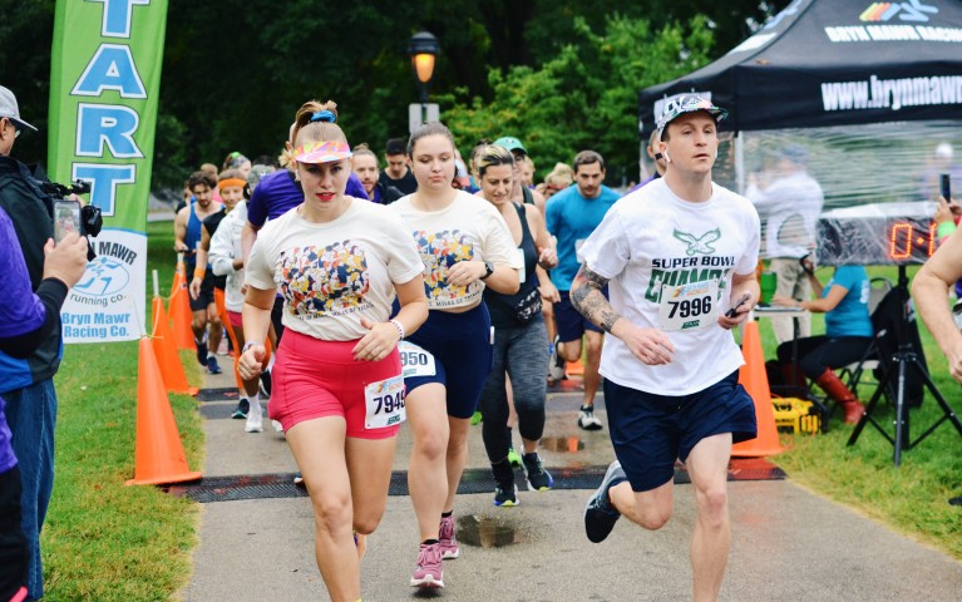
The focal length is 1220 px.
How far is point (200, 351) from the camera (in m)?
14.23
